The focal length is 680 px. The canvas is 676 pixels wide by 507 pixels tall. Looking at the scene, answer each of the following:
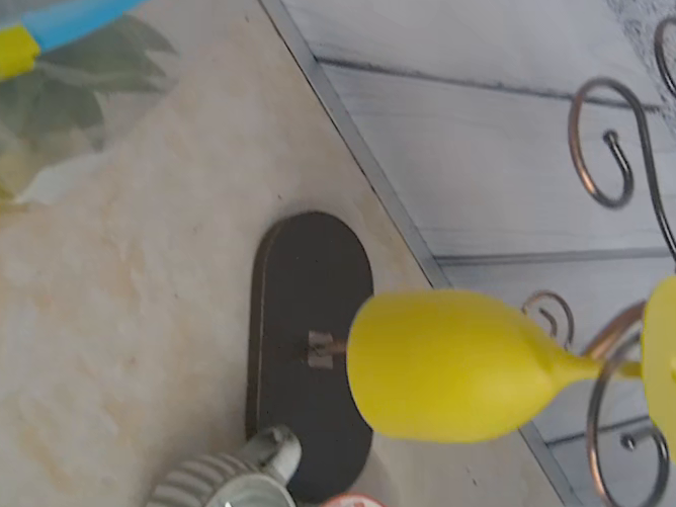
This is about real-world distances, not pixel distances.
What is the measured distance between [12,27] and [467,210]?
0.488 metres

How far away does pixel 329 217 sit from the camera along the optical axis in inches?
23.33

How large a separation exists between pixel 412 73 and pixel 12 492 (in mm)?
402

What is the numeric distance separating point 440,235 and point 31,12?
0.510 meters

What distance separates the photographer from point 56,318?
44.0cm

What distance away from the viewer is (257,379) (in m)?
0.524

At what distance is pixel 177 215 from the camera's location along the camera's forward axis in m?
0.510

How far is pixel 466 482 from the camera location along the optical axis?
0.681m

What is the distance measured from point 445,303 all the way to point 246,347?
0.217m

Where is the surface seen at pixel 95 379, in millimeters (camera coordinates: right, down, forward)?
(-164, 79, 454)

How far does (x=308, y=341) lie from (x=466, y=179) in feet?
0.618

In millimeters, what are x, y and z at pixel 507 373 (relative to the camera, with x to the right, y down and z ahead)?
(77, 51, 339)

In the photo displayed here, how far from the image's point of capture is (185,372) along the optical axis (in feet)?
1.640

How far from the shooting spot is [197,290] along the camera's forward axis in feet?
1.688

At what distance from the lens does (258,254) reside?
1.795ft

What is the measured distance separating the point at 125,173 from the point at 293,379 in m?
0.198

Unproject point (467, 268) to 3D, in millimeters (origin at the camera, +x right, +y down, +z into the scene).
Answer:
(117, 10, 661)

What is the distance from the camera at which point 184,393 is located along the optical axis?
498 mm
